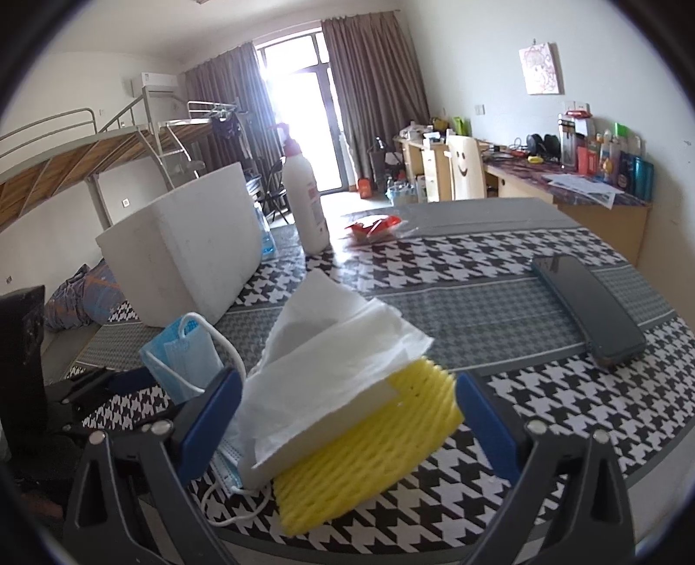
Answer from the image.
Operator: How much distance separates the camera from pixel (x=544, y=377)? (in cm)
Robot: 15.4 centimeters.
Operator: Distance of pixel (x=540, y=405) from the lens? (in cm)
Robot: 13.9 centimeters.
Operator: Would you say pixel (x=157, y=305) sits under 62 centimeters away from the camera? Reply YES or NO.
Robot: YES.
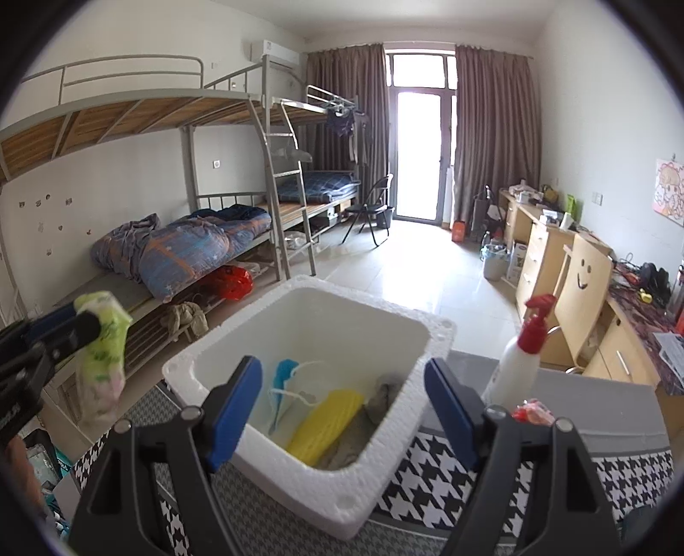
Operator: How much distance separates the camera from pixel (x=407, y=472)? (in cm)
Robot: 23.5 centimeters.
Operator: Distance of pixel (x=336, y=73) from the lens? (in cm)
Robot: 281.4 centimeters.
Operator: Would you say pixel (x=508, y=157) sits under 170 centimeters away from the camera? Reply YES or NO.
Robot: NO.
